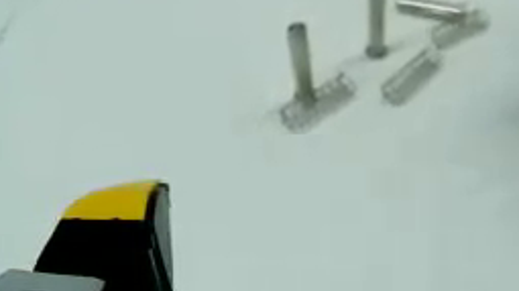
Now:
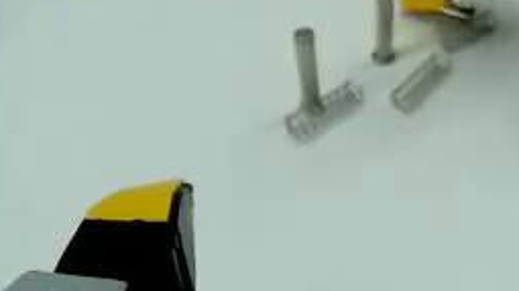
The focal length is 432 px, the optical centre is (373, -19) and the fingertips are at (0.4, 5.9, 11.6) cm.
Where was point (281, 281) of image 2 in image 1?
[270, 268]
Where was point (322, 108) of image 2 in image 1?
[315, 101]
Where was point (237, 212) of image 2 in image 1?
[229, 202]
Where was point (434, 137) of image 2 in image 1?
[427, 130]
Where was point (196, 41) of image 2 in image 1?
[195, 36]
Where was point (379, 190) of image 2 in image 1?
[368, 179]
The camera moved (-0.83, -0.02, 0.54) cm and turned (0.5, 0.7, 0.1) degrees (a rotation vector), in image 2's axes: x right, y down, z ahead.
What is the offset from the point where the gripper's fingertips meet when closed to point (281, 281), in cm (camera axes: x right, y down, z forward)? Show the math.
Same point in image 1: (270, 268)
Lens distortion: too large to triangulate
Depth: about 16.0 cm
Right of the camera: about -4.2 cm
Down from the camera: about 13.8 cm
Offset = (right, down, depth) - fingertips = (-4.2, 13.8, 16.0) - (0.4, 5.9, 11.6) = (-4.6, 7.9, 4.4) cm
Between the fingers? no
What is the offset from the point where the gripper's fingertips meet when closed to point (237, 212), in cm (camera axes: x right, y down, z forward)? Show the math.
Same point in image 1: (229, 202)
Lens distortion: too large to triangulate
Depth: about 19.3 cm
Right of the camera: about -7.1 cm
Down from the camera: about 12.0 cm
Offset = (right, down, depth) - fingertips = (-7.1, 12.0, 19.3) - (0.4, 5.9, 11.6) = (-7.5, 6.1, 7.7) cm
Between the fingers? no
